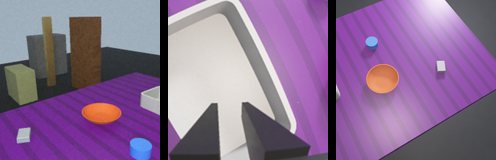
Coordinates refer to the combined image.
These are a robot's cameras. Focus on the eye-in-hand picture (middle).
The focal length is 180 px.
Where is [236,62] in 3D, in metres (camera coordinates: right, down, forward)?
(-0.017, -0.026, 0.260)

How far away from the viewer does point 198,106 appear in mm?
242

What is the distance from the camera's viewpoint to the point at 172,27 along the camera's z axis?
200 mm

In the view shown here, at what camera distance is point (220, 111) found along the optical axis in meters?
0.252

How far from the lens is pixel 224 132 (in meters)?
0.254

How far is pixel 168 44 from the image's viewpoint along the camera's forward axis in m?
0.228

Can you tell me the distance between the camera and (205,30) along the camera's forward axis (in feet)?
0.802

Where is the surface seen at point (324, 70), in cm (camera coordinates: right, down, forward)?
(14.2, -1.9, 32.1)

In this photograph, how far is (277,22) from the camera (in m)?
0.287

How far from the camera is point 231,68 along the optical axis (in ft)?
0.844

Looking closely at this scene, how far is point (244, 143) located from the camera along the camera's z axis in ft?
0.863
